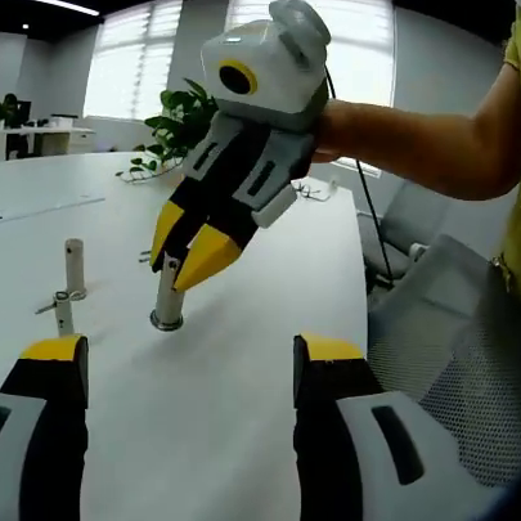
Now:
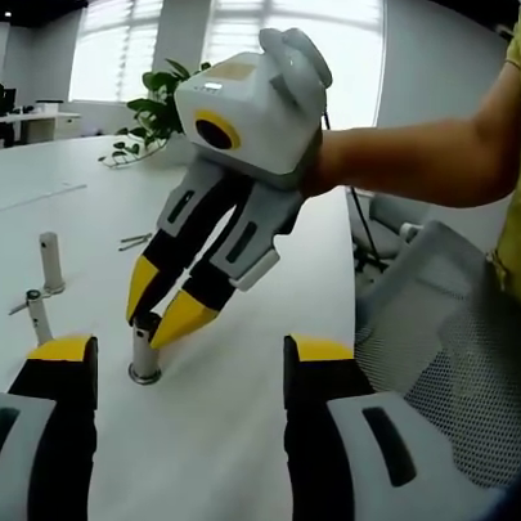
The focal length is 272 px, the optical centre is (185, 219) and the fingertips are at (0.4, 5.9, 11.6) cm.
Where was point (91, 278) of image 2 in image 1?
[114, 287]
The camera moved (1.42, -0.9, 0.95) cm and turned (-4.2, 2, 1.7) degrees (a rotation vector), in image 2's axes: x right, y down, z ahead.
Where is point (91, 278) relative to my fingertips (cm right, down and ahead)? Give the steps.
In image 1: (114, 287)
Lens distortion: too large to triangulate
Depth ≈ 29.6 cm
Right of the camera ≈ -10.9 cm
Down from the camera ≈ 6.8 cm
From the fingertips = (right, down, depth) - fingertips = (-10.9, 6.8, 29.6) - (0.4, 5.9, 11.6) = (-11.3, 0.9, 18.0) cm
Between the fingers? no
